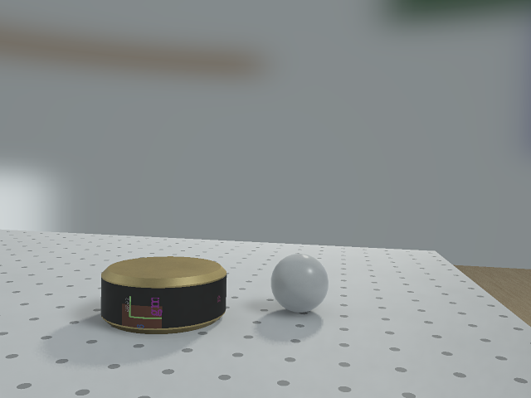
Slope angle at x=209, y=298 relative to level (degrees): 90
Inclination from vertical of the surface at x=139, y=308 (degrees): 0
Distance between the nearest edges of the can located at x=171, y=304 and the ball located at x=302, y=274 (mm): 33
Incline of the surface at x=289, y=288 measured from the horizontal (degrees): 89
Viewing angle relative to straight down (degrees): 87
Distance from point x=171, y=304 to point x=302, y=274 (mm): 93
